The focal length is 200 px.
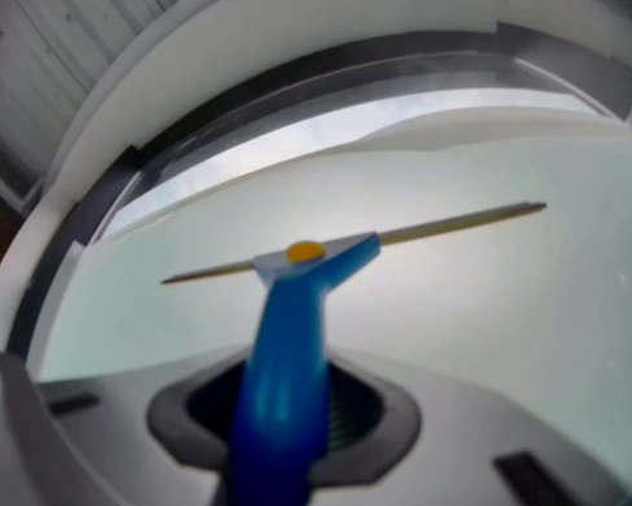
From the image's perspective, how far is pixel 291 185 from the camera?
0.214 metres

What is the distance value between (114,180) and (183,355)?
0.927 m

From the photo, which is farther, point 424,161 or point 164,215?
point 164,215

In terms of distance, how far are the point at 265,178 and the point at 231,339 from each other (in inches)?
7.74

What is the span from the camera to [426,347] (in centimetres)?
10.4

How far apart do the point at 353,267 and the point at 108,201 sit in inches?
38.12

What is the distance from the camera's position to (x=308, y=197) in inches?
7.71

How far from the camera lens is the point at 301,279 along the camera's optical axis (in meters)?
0.098

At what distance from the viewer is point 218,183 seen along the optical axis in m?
0.268

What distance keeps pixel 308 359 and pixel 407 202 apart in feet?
0.480

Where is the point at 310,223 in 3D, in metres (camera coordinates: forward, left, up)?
(0.176, 0.004, 0.027)

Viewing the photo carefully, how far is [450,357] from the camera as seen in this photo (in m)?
0.097

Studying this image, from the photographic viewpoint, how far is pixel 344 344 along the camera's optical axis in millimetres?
118

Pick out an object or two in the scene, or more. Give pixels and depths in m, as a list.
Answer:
- thin long blade (450, 227): 0.139 m
- blue handle (283, 378): 0.065 m

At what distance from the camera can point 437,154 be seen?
18.0 centimetres

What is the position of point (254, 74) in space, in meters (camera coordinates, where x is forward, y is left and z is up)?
(0.514, 0.190, 0.623)

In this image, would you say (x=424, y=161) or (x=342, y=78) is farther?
(x=342, y=78)

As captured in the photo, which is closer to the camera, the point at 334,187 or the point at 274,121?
the point at 334,187
